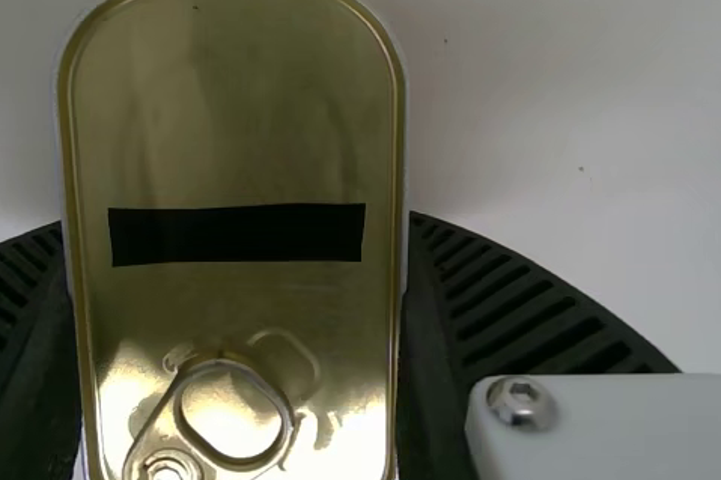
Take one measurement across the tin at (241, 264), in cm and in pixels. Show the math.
Real size ~ 5.6 cm
Endpoints: (68, 268), (405, 261)
Apparent size = sqrt((405 - 68)**2 + (268 - 261)**2) = 337 px
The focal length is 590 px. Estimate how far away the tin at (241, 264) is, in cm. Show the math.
Depth = focal length * real size / apparent size = 590 * 5.6 / 337 = 9.8 cm
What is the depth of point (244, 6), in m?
0.087
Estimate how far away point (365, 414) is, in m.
0.106
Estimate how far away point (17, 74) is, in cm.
14.0
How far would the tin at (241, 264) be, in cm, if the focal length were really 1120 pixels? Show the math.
Depth = focal length * real size / apparent size = 1120 * 5.6 / 337 = 18.6 cm
